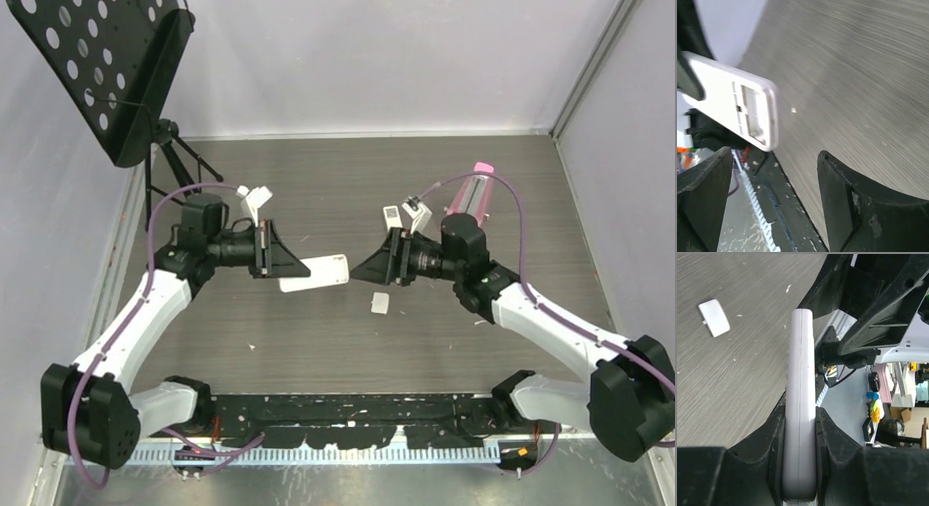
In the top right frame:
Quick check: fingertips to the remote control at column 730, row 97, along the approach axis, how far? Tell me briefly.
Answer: Approx. 4 cm.
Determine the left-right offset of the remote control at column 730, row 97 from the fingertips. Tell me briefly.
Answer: My estimate is 3 cm to the left.
